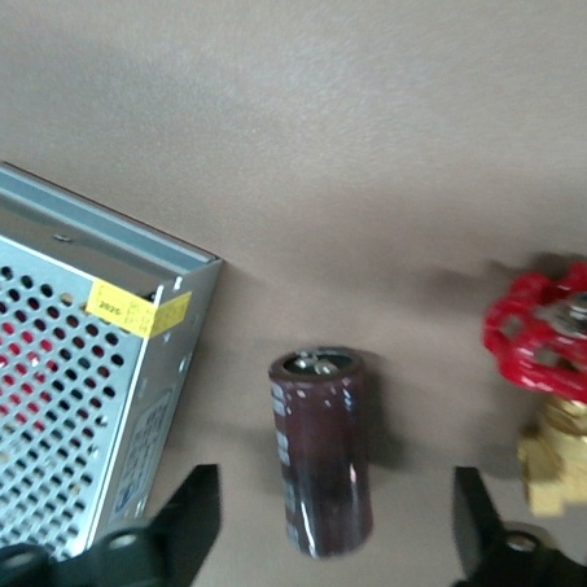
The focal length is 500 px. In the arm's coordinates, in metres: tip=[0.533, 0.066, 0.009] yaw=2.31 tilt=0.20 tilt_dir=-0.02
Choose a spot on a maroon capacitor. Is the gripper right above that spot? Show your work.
Maroon capacitor: at (322, 450)
Where the gripper would land: (335, 502)
Gap right in the picture ≈ -0.002 m
Gap up in the picture ≈ 0.023 m
Picture right, in the arm's axes = (cos(yaw), sin(yaw)) = (cos(2.31), sin(2.31)) = (-0.674, 0.739)
Picture up, in the arm's axes = (-sin(yaw), cos(yaw)) = (-0.739, -0.674)
Move = gap right * picture right + gap up * picture up = -0.002 * (-0.674, 0.739) + 0.023 * (-0.739, -0.674) = (-0.016, -0.017) m
Target = tip + move = (0.533, 0.066) + (-0.016, -0.017) = (0.517, 0.049) m
Length of the move = sqrt((-0.016)^2 + (-0.017)^2) = 0.023 m
Lined up (within 0.02 m)? 0.023 >= 0.02, so no
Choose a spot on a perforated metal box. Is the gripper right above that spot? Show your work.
Perforated metal box: at (53, 399)
Where the gripper would land: (335, 502)
Gap right in the picture ≈ -0.077 m
Gap up in the picture ≈ 0.043 m
Picture right, in the arm's axes = (cos(yaw), sin(yaw)) = (cos(2.31), sin(2.31)) = (-0.674, 0.739)
Picture up, in the arm's axes = (-sin(yaw), cos(yaw)) = (-0.739, -0.674)
Move = gap right * picture right + gap up * picture up = -0.077 * (-0.674, 0.739) + 0.043 * (-0.739, -0.674) = (0.020, -0.086) m
Target = tip + move = (0.533, 0.066) + (0.020, -0.086) = (0.553, -0.020) m
Length of the move = sqrt(0.020^2 + (-0.086)^2) = 0.088 m
Lined up (within 0.02 m)? 0.088 >= 0.02, so no
